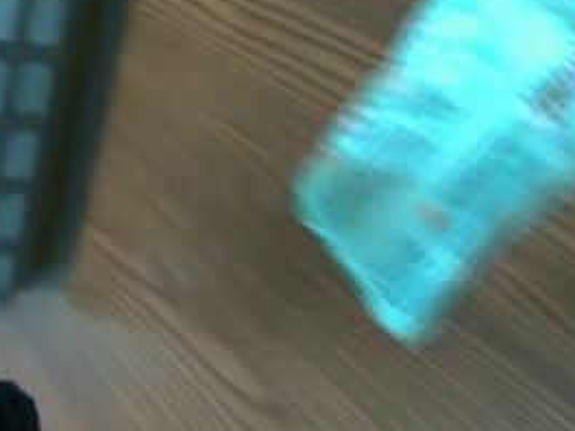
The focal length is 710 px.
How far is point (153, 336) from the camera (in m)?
0.374
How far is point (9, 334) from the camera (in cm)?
49.0
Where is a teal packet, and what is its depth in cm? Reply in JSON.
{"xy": [484, 122], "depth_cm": 22.0}
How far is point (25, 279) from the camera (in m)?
0.430
